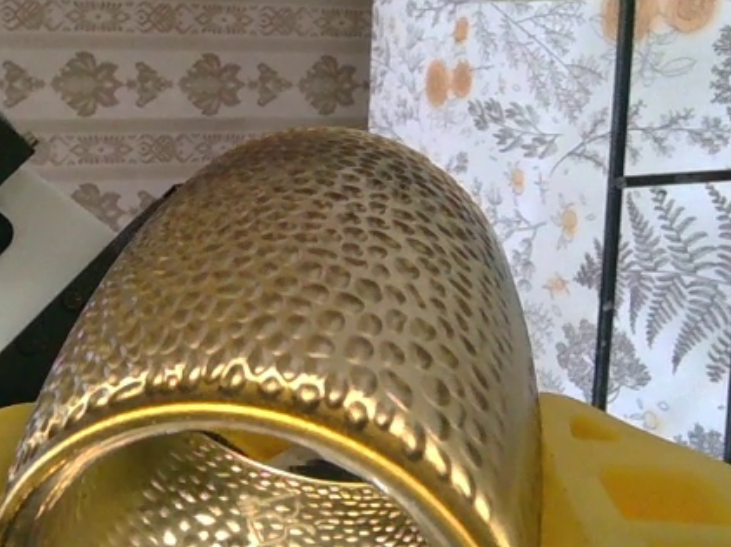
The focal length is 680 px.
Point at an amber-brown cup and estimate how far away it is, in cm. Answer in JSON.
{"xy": [318, 301], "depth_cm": 7.0}
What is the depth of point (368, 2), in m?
0.781
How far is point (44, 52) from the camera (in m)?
0.705
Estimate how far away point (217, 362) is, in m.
0.065
